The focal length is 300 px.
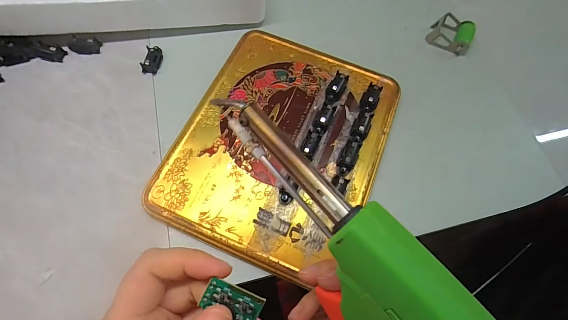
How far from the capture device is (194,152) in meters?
0.290

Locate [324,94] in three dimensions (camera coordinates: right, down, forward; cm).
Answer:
(4.4, -7.0, 31.8)

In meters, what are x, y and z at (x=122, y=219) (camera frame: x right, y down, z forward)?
(-0.150, 0.056, 0.277)

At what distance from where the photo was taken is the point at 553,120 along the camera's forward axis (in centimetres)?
33.9

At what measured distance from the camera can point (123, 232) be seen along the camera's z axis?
27.2 centimetres

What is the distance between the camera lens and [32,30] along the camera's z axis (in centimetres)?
31.7

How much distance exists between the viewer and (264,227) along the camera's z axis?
0.265 metres

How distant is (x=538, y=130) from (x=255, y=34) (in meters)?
0.357

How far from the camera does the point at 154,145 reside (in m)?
0.306

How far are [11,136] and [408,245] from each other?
1.245 feet

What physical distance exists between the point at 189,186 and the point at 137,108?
11.3 centimetres

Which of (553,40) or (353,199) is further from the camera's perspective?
(553,40)

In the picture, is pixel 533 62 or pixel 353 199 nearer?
pixel 353 199

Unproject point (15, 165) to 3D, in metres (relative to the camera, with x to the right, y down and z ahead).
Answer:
(-0.262, 0.006, 0.291)

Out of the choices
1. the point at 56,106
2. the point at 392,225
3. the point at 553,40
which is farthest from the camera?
the point at 553,40

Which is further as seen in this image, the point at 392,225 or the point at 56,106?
the point at 56,106

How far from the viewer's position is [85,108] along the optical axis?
0.319m

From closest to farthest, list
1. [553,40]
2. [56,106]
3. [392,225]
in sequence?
[392,225] < [56,106] < [553,40]

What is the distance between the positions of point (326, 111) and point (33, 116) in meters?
0.307

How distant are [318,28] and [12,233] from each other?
412 millimetres

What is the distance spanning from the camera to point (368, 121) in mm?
301

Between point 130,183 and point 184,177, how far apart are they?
0.056 m

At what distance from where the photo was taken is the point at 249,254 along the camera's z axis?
0.257 meters
